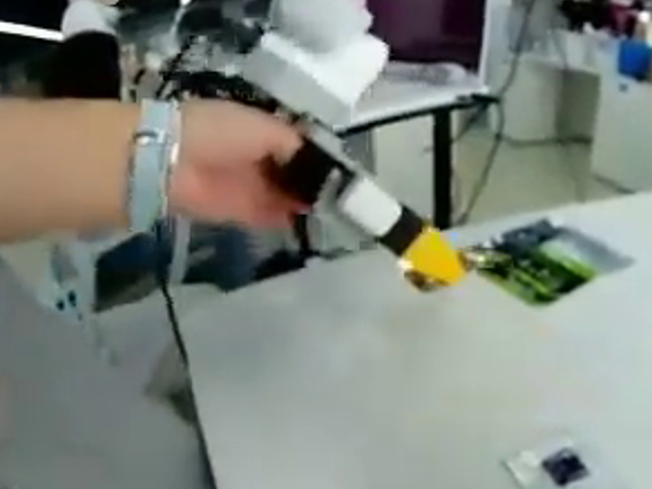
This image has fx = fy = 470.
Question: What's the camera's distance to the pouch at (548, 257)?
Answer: The picture puts the pouch at (548, 257) at a depth of 43.0 cm.

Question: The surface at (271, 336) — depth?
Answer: In camera coordinates, the surface at (271, 336) has a depth of 37.5 cm.

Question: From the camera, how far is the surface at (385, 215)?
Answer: The surface at (385, 215) is at a depth of 27.3 cm.

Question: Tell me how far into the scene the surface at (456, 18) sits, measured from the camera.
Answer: Seen from the camera, the surface at (456, 18) lies at a depth of 57.5 cm.

